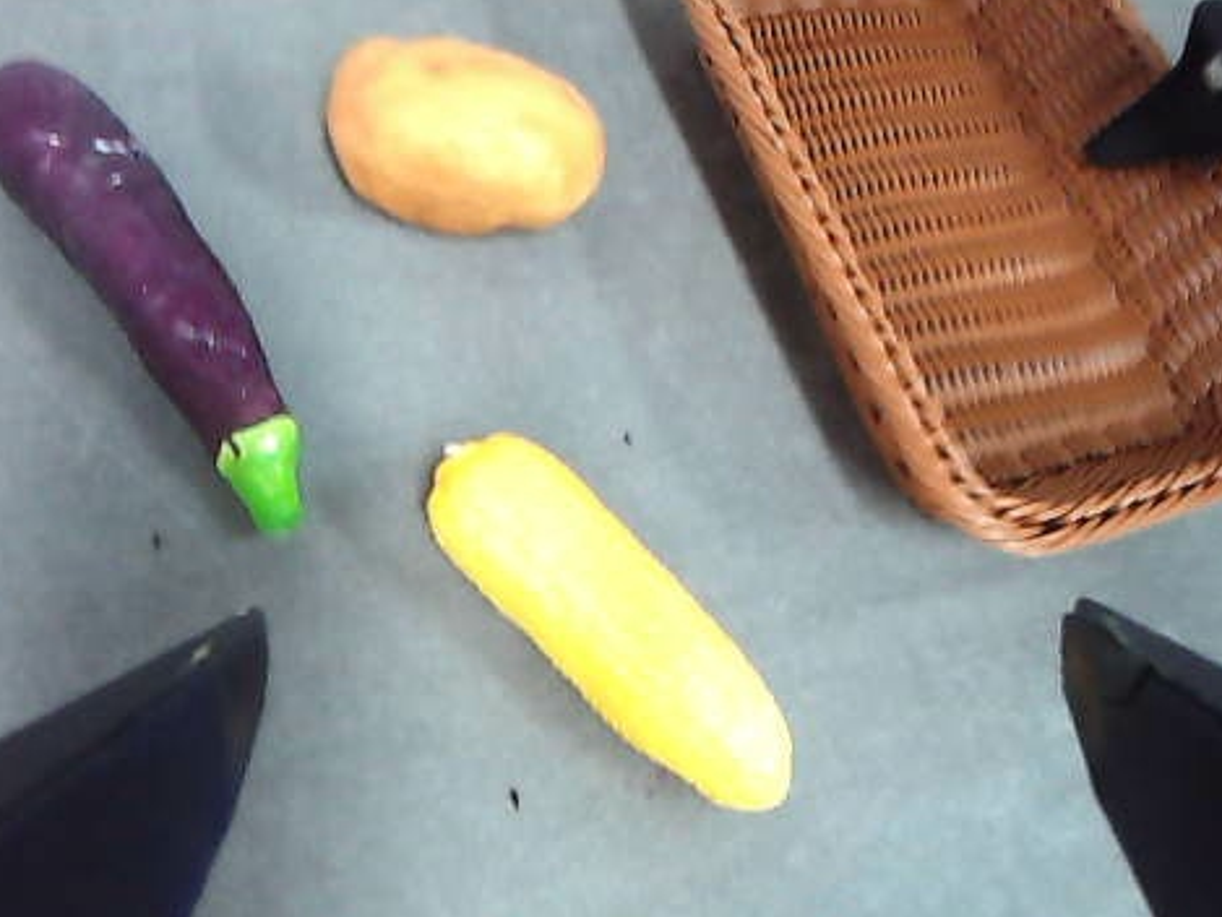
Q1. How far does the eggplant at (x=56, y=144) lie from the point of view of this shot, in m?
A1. approximately 0.34 m

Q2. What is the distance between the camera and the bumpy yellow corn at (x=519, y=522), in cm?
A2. approximately 33 cm

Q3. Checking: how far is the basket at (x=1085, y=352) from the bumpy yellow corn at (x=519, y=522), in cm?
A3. approximately 25 cm

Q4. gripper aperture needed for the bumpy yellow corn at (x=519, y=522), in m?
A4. approximately 0.04 m

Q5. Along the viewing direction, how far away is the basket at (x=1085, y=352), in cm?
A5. approximately 46 cm

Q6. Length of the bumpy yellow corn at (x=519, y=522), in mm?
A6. approximately 136 mm

